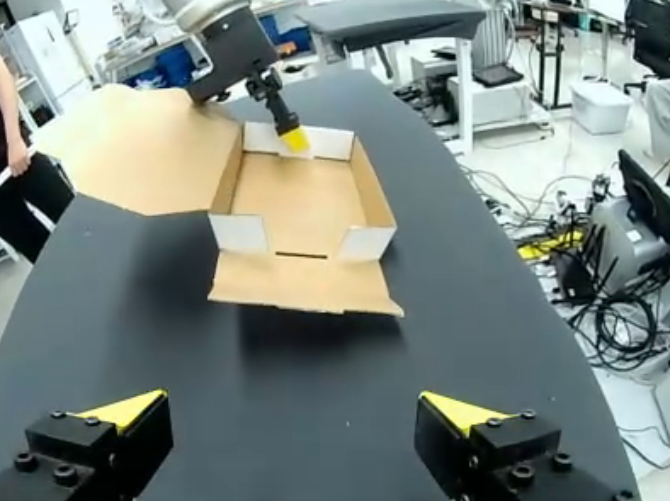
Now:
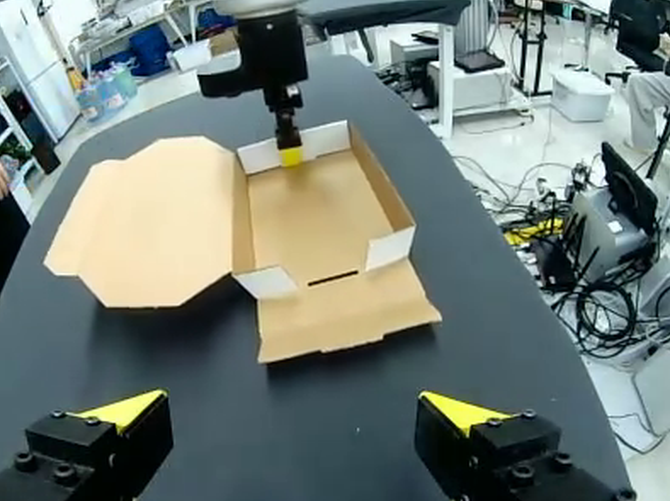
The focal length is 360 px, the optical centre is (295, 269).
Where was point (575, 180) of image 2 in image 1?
[595, 192]
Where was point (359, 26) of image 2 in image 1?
[377, 42]
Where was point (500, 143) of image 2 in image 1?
[521, 157]
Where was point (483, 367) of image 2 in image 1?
[479, 367]
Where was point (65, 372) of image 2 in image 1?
[73, 368]
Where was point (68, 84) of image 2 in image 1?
hidden
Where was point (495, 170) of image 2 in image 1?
[516, 185]
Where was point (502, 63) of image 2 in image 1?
[520, 77]
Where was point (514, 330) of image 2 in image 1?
[513, 330]
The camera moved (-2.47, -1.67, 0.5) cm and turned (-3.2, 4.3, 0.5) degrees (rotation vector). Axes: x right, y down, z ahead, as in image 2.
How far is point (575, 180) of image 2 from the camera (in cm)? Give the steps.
Match in image 1: (595, 192)
Lens distortion: too large to triangulate
Estimated depth ≈ 124.6 cm
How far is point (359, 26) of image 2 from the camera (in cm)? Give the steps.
Match in image 1: (377, 42)
Lens distortion: too large to triangulate
Estimated depth ≈ 111.2 cm
